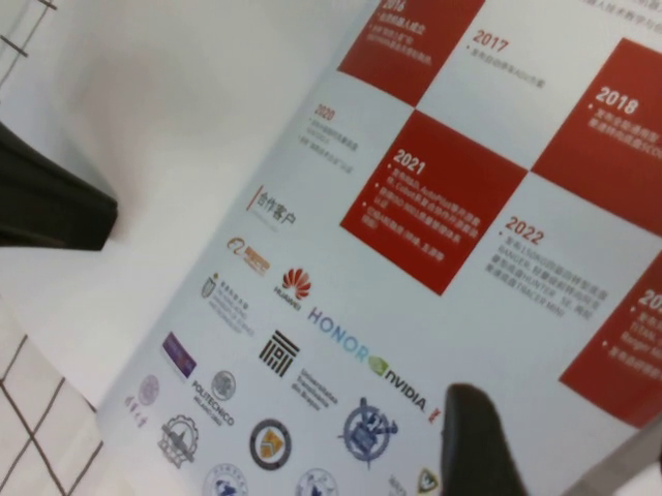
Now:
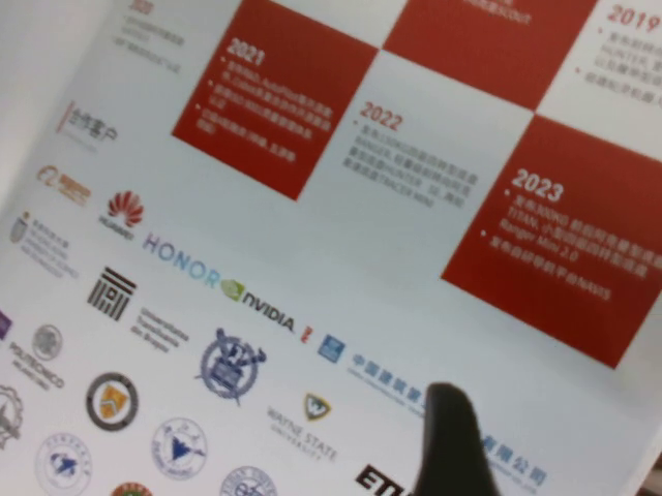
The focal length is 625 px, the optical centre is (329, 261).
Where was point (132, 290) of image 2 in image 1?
[296, 353]
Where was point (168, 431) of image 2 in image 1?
[310, 479]
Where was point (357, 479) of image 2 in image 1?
out of view
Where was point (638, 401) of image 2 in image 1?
out of view
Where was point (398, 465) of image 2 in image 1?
out of view
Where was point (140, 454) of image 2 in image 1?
out of view
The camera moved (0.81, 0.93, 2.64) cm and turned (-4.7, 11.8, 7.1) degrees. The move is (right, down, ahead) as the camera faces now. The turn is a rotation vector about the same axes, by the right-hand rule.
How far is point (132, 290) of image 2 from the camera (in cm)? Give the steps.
Match in image 1: (296, 353)
Lens distortion: small
With the camera's turn undone = (296, 353) rotated by (4.7, -11.8, -7.1) degrees = (174, 315)
Parallax in x = 174 - 132 = 42 px
Pixels from centre = 174 - 329 = -155 px
Depth = (focal length × move right - pixels from centre × move ahead) / parallax = (625 × 0.81 - (-155) × 2.64) / 42 = (506.25 - (-409.2)) / 42 = 915.45 / 42 = 21.8 cm
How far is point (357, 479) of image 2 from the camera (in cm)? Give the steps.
Match in image 1: out of view, so can't triangulate
Depth by eye ≈ 17.8 cm
